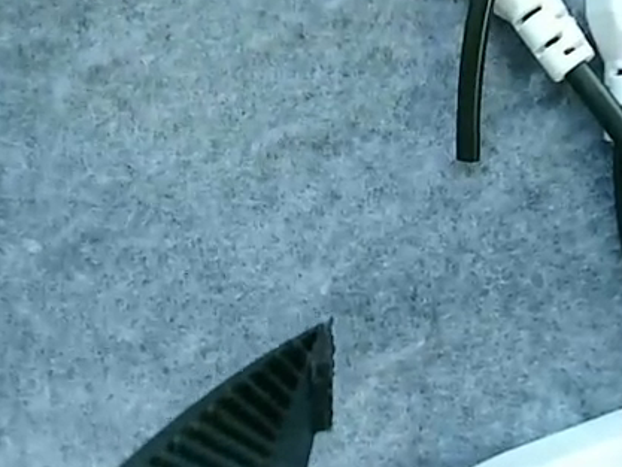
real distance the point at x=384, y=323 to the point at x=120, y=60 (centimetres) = 9.0
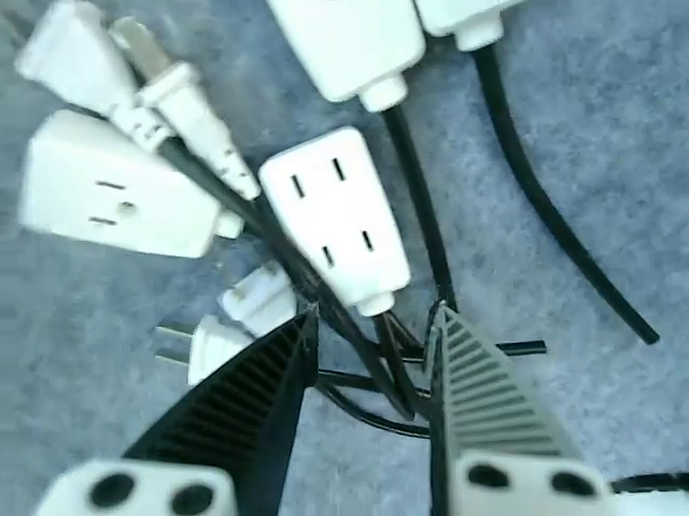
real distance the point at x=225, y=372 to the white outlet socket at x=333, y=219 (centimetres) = 5.0
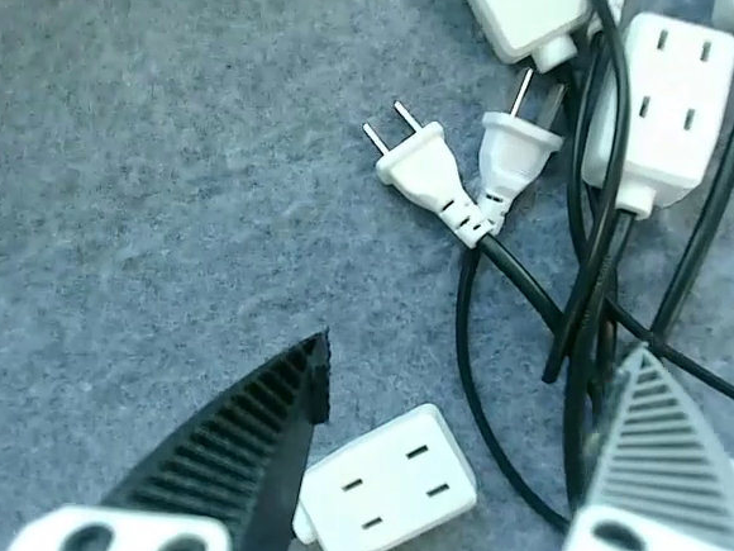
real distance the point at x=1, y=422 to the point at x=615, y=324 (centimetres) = 21.8
